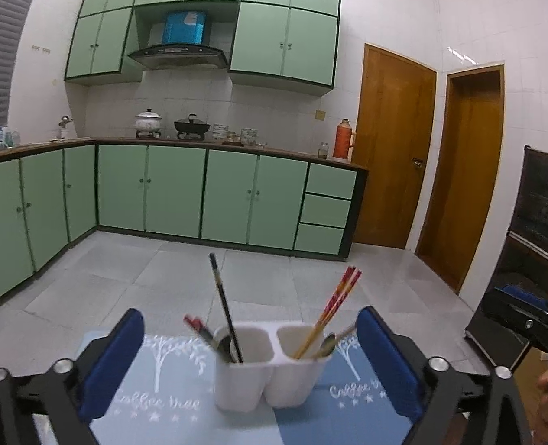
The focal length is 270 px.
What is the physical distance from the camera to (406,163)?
2.44 m

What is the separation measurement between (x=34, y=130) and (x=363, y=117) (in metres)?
2.88

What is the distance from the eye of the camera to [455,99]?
2.06 metres

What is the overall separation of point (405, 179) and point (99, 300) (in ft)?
9.15

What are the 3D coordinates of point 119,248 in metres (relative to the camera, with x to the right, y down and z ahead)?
(-1.132, 0.183, 1.709)

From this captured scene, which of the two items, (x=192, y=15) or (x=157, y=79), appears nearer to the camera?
(x=192, y=15)

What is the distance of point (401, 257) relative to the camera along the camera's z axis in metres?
2.48

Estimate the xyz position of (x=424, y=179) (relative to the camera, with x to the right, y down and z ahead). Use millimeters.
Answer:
(1614, -462, 2480)

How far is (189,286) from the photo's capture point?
146.0 centimetres

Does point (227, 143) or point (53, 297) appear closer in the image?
point (53, 297)

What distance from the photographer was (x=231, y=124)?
223.3 centimetres

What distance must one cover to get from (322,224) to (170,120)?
162.1cm

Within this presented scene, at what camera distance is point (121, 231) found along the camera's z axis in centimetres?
194.1

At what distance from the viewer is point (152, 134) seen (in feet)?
6.36

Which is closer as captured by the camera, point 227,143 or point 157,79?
point 227,143

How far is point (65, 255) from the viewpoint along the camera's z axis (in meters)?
1.43

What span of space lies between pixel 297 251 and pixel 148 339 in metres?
1.72
